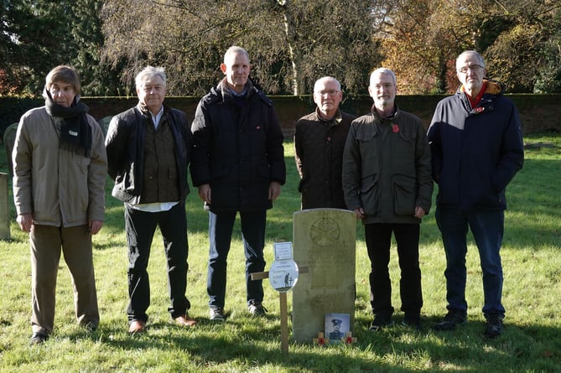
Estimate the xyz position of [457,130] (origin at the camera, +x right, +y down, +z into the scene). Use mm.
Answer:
(1462, -464, 4766)

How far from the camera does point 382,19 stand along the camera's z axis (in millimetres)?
23125

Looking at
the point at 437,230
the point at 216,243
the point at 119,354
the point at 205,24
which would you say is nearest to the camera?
the point at 119,354

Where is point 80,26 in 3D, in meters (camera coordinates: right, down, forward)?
(-10.74, -8.62, 31.03)

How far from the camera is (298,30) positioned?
2089cm

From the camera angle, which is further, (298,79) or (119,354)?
(298,79)

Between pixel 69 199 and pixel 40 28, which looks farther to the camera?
pixel 40 28

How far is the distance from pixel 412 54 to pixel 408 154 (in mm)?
27500

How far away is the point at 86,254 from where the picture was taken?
15.5 feet

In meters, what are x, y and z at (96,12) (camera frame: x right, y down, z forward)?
(-9.81, -9.27, 30.66)

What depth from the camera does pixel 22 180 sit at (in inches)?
173

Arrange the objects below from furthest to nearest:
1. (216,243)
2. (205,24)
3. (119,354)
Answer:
1. (205,24)
2. (216,243)
3. (119,354)

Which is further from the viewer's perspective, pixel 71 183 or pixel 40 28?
pixel 40 28

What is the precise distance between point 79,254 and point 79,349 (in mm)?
751

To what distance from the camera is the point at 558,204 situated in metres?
10.3

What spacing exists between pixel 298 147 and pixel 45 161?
2.15m

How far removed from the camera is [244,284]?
20.6 feet

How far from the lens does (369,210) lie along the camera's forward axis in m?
4.70

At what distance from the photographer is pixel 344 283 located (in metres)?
4.68

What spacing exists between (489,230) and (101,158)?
3.21 m

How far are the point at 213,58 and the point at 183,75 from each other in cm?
211

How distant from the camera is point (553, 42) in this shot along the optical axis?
22859 millimetres

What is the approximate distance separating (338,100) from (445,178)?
1.14m
